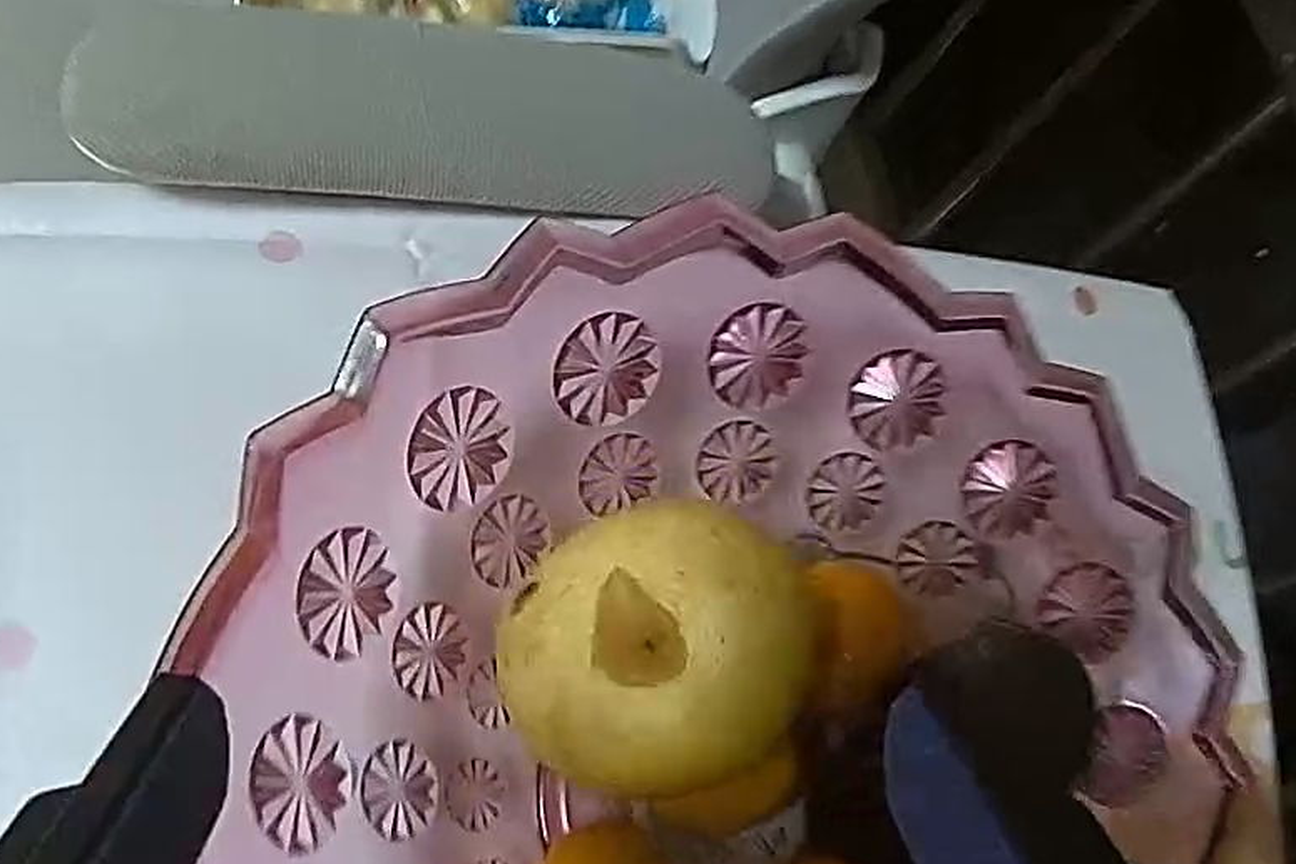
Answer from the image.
> the yellow pear at [656, 650] how wide
(a) 2.8 inches
(b) 4.6 inches
(c) 1.7 inches
a
